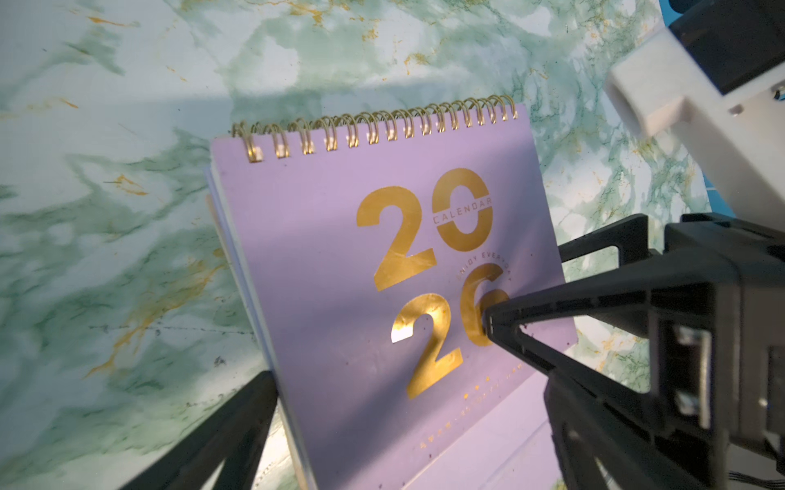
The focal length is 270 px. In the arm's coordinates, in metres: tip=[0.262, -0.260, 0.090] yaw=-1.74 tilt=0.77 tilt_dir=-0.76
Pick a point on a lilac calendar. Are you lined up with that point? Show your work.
Lilac calendar: at (385, 233)
Where the gripper would land if lowered vertically: (389, 373)
Gap right in the image: about -0.003 m
Gap up in the image: about 0.050 m
Image right, in the arm's axes = (cos(yaw), sin(yaw)) = (cos(-1.74), sin(-1.74)) = (-0.168, -0.986)
Image up, in the arm's axes = (-sin(yaw), cos(yaw)) = (0.986, -0.168)
Move = gap right * image right + gap up * image up = -0.003 * (-0.168, -0.986) + 0.050 * (0.986, -0.168) = (0.050, -0.005) m
New position = tip + move = (0.262, -0.260) + (0.050, -0.005) = (0.312, -0.265) m
Length of the move = sqrt(0.050^2 + (-0.005)^2) = 0.050 m
Lined up (within 0.02 m)? 0.050 >= 0.02, so no
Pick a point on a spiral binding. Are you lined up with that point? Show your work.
Spiral binding: at (445, 109)
Where the gripper would land if lowered vertically: (389, 373)
Gap right in the image: about 0.026 m
Gap up in the image: about 0.107 m
Image right, in the arm's axes = (cos(yaw), sin(yaw)) = (cos(-1.74), sin(-1.74)) = (-0.168, -0.986)
Image up, in the arm's axes = (-sin(yaw), cos(yaw)) = (0.986, -0.168)
Move = gap right * image right + gap up * image up = 0.026 * (-0.168, -0.986) + 0.107 * (0.986, -0.168) = (0.101, -0.044) m
New position = tip + move = (0.262, -0.260) + (0.101, -0.044) = (0.363, -0.304) m
Length of the move = sqrt(0.101^2 + (-0.044)^2) = 0.110 m
Lined up (within 0.02 m)? 0.110 >= 0.02, so no
